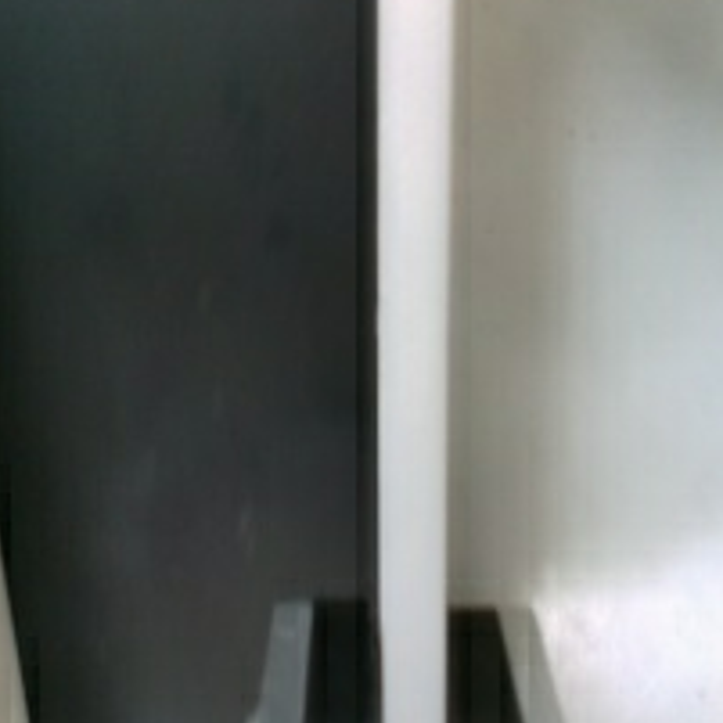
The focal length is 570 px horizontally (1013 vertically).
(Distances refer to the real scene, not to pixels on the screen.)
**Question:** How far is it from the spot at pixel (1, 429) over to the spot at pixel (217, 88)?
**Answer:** approx 6.6 centimeters

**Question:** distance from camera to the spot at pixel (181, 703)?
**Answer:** That's 12.7 centimeters.

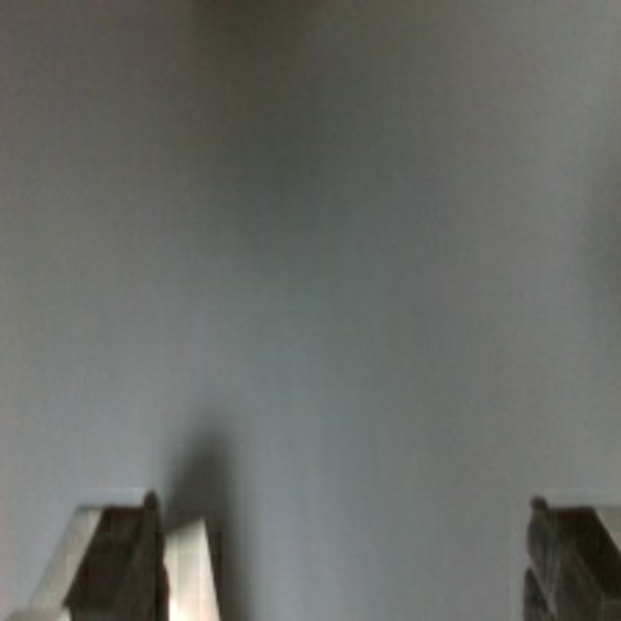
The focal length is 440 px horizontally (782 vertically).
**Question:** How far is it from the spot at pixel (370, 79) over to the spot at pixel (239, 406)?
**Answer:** approx 7.5 centimeters

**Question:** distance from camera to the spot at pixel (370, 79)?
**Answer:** That's 14.2 centimeters.

